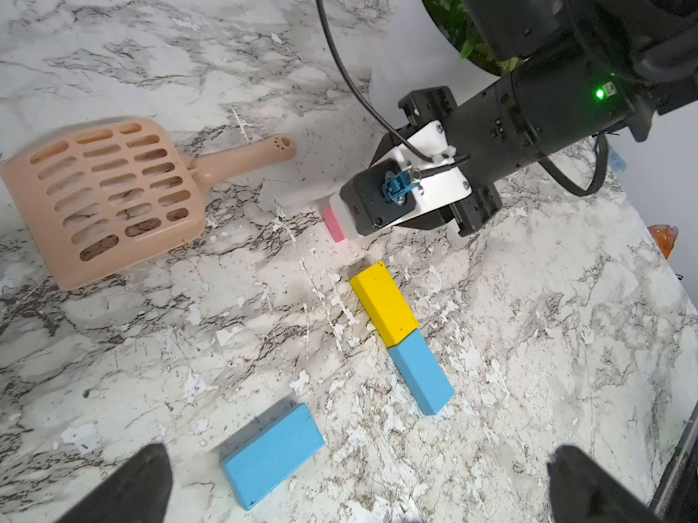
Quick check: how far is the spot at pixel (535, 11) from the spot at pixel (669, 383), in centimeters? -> 53.8
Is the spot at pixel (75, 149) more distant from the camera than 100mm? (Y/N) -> Y
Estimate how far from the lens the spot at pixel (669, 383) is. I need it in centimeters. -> 50.9
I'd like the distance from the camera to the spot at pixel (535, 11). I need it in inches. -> 6.9
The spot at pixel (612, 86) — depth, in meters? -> 0.180
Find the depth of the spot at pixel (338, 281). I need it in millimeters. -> 322
